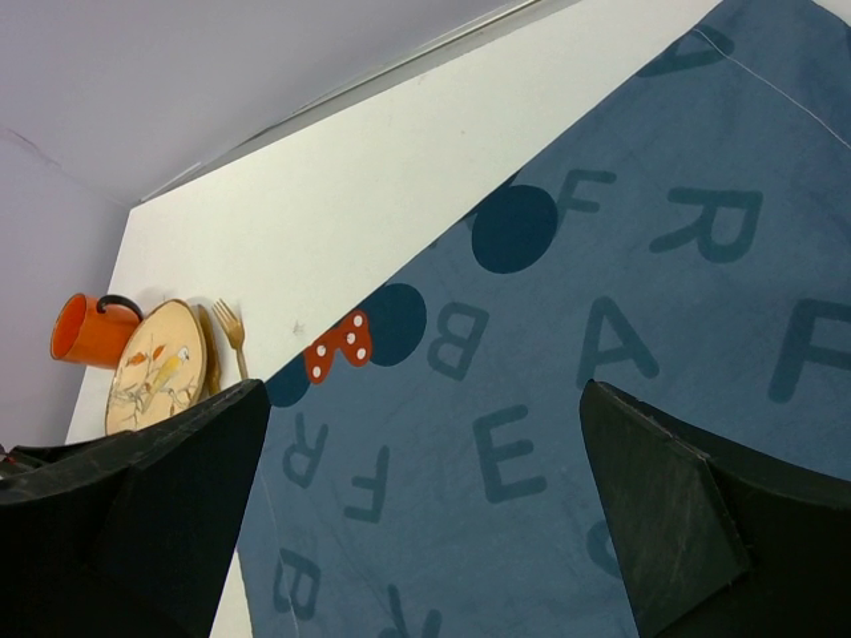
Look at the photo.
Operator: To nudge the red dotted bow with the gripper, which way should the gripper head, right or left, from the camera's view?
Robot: left
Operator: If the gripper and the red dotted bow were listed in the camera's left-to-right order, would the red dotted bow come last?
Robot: no
